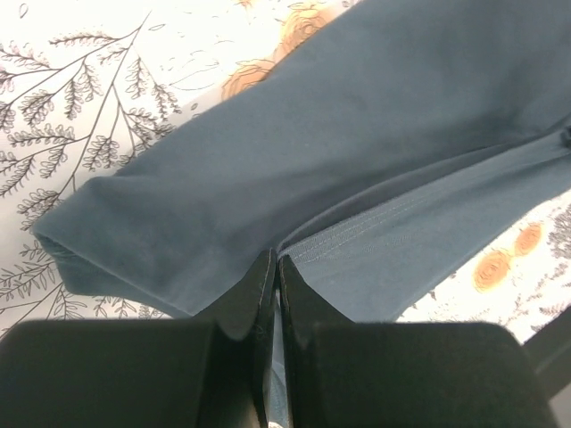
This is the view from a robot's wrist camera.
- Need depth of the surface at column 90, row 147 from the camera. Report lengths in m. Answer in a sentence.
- The surface at column 90, row 147 is at a depth of 0.166m.
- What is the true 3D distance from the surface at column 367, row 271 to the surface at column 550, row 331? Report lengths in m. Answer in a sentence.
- A string stretched from the surface at column 367, row 271 to the surface at column 550, row 331 would measure 0.265m.
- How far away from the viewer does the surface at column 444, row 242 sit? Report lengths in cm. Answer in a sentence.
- Relative to the camera, the surface at column 444, row 242 sits at a depth of 22.9cm.
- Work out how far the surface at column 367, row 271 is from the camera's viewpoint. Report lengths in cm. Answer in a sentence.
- The distance between the lens and the surface at column 367, row 271 is 22.0cm.
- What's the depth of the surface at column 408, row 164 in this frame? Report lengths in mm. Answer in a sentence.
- From where the picture was taken, the surface at column 408, row 164 is about 212mm away.
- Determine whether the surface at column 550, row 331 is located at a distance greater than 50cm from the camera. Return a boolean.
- False
